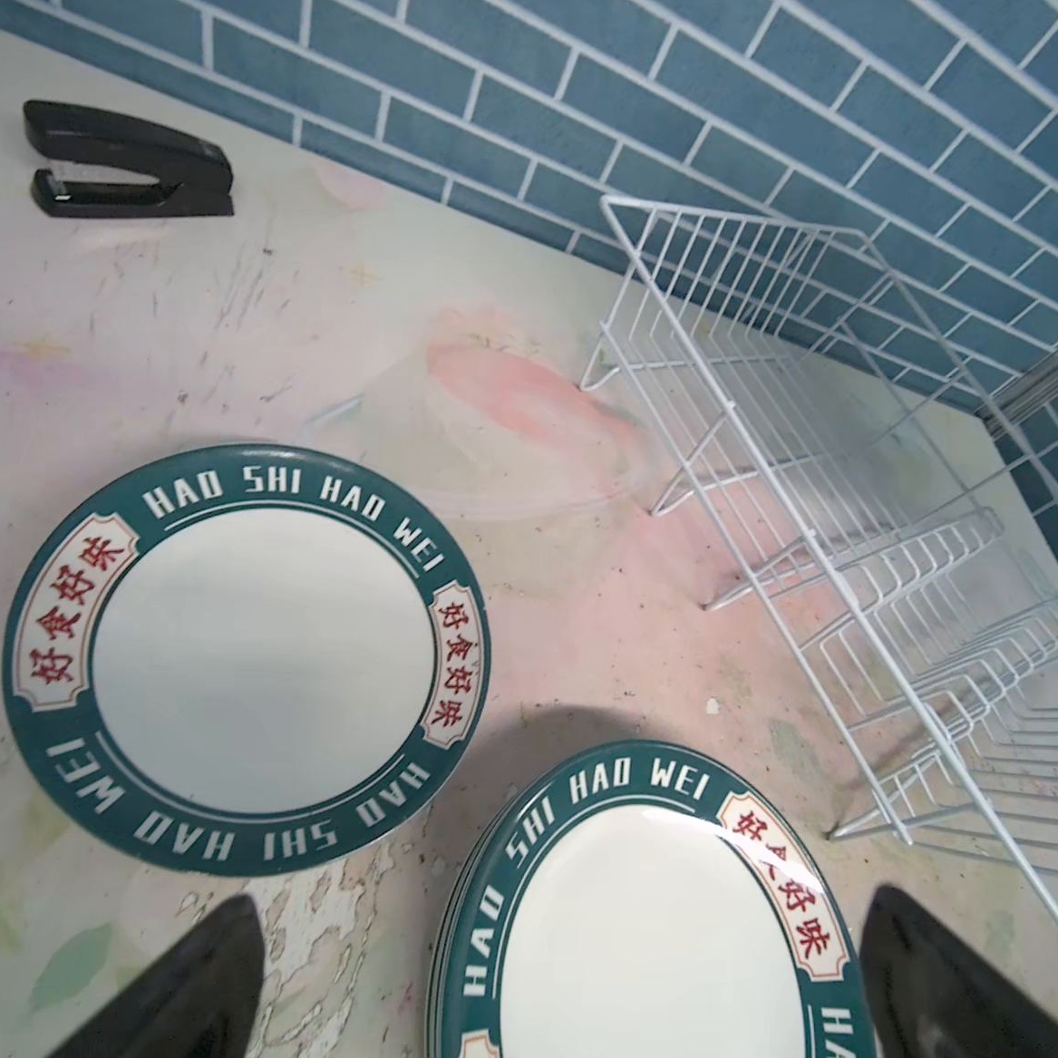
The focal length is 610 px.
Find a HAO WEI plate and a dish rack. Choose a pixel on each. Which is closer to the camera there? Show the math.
HAO WEI plate: at (247, 663), depth: about 26.3 cm
Dish rack: at (1014, 761), depth: about 49.2 cm
Compare the depths: 26.3 < 49.2
Closer to the camera: HAO WEI plate
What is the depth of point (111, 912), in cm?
22.5
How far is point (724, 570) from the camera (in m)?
0.45
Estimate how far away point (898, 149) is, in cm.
54.2
